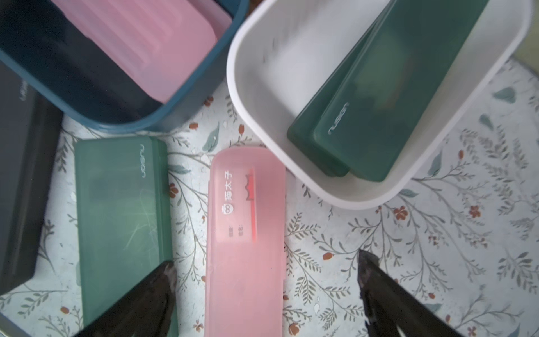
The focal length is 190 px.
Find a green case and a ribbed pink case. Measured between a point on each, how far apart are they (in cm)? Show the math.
Green case: at (120, 166), depth ~ 16.8 cm
Ribbed pink case: at (246, 266), depth ~ 18.5 cm
Offset across the image ~ 14.3 cm
Depth offset = 18.5 - 16.8 = 1.7 cm
Straight-line distance = sqrt(offset across the image**2 + depth offset**2) = sqrt(14.3**2 + 1.7**2) = 14.4 cm
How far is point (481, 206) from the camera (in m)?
0.22
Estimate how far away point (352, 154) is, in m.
0.15
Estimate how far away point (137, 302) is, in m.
0.07
